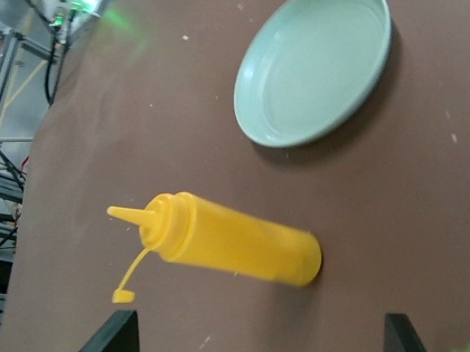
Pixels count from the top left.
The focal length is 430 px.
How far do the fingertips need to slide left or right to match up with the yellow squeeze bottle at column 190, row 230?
left 0.049 m

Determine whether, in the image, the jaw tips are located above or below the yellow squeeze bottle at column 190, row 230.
below

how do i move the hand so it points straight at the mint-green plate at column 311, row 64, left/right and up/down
right 0.033 m, then up 0.134 m

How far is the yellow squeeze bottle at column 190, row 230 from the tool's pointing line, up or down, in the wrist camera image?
up 0.010 m

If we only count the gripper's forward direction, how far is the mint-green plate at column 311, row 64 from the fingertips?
0.325 m

